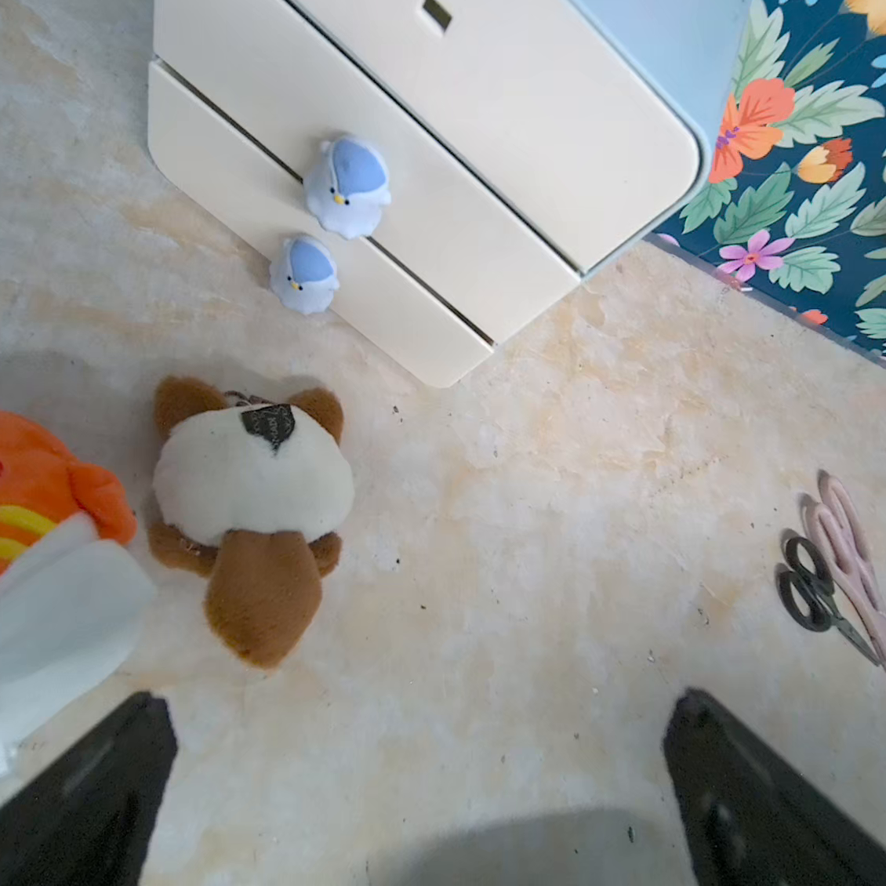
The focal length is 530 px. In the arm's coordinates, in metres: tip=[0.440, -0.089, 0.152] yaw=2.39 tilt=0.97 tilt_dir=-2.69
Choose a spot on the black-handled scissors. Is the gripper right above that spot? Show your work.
Black-handled scissors: at (806, 580)
Spot straight below the gripper: (269, 688)
Error right in the image: about 0.371 m
Error up in the image: about 0.058 m
Image right, in the arm's axes = (cos(yaw), sin(yaw)) = (cos(2.39), sin(2.39)) = (-0.731, 0.683)
Image up, in the arm's axes = (-sin(yaw), cos(yaw)) = (-0.683, -0.731)
Move = error right * image right + error up * image up = 0.371 * (-0.731, 0.683) + 0.058 * (-0.683, -0.731) = (-0.311, 0.211) m
Target = tip + move = (0.440, -0.089) + (-0.311, 0.211) = (0.129, 0.122) m
Distance to move = sqrt((-0.311)^2 + 0.211^2) = 0.376 m
Lined up (within 0.02 m)? 0.376 >= 0.02, so no
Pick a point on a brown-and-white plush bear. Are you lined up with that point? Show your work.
Brown-and-white plush bear: at (252, 472)
Spot straight below the gripper: (269, 688)
Error right in the image: about -0.023 m
Error up in the image: about 0.067 m
Image right, in the arm's axes = (cos(yaw), sin(yaw)) = (cos(2.39), sin(2.39)) = (-0.731, 0.683)
Image up, in the arm's axes = (-sin(yaw), cos(yaw)) = (-0.683, -0.731)
Move = error right * image right + error up * image up = -0.023 * (-0.731, 0.683) + 0.067 * (-0.683, -0.731) = (-0.029, -0.065) m
Target = tip + move = (0.440, -0.089) + (-0.029, -0.065) = (0.411, -0.154) m
Distance to move = sqrt((-0.029)^2 + (-0.065)^2) = 0.071 m
Lined up (within 0.02 m)? 0.071 >= 0.02, so no
